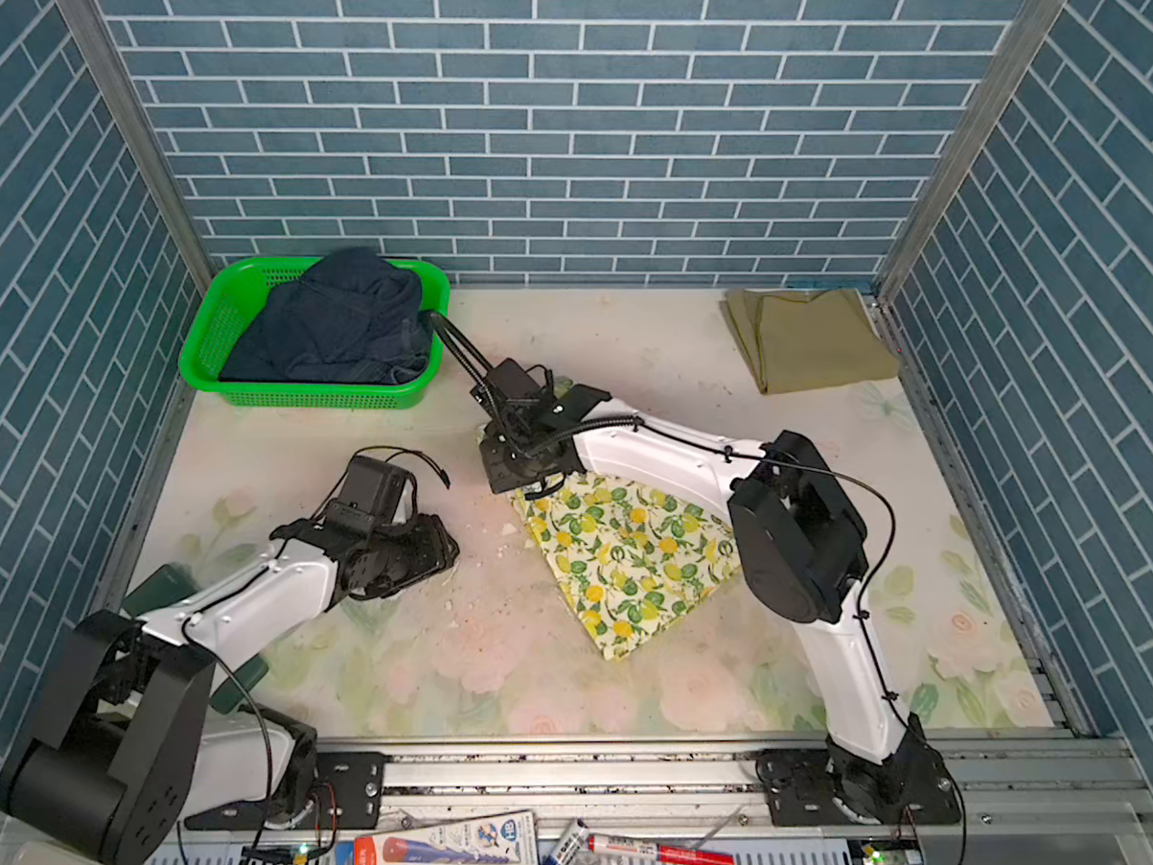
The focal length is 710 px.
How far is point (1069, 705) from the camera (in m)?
0.863
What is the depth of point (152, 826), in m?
0.434
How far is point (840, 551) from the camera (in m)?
0.566
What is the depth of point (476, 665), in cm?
84.0
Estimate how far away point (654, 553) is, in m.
0.916
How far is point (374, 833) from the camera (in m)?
0.722
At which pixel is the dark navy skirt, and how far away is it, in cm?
(356, 316), 110.9 cm
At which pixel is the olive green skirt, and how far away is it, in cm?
(820, 338), 115.4 cm
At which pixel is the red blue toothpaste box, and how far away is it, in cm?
(493, 844), 70.8 cm
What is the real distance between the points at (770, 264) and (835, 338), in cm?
18.3
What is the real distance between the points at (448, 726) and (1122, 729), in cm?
75.8
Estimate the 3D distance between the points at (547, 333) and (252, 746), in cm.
74.1
